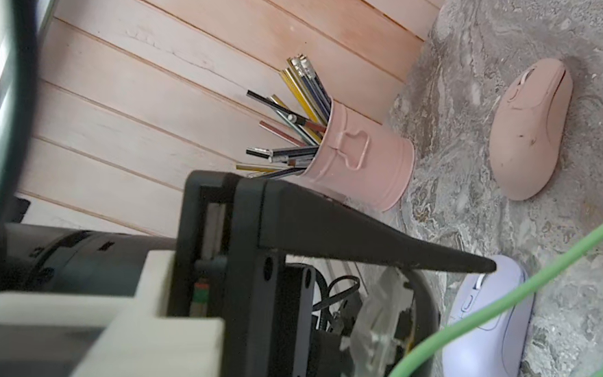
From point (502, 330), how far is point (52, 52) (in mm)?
601

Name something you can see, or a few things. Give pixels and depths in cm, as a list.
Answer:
- pink mouse (532,130): 31.1 cm

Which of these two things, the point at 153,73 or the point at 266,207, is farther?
the point at 153,73

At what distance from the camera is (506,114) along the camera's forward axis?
334 mm

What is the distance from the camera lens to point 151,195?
72.1 cm

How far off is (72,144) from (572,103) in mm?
618

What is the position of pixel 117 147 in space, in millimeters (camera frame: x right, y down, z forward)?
(-237, -54, 689)

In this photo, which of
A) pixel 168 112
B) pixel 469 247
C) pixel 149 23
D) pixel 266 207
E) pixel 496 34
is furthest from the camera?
pixel 168 112

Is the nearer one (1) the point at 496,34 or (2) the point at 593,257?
(2) the point at 593,257

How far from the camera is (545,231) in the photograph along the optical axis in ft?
1.007

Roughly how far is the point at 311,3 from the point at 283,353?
21.65 inches

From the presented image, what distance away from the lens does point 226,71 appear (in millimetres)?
658

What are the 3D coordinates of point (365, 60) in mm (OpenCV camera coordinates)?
(96, -175, 663)

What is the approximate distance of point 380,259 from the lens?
0.473ft

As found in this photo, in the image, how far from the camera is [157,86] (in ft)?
2.167

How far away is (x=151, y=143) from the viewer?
691 millimetres

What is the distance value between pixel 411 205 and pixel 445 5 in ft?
0.892

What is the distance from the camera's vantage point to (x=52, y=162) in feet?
2.269
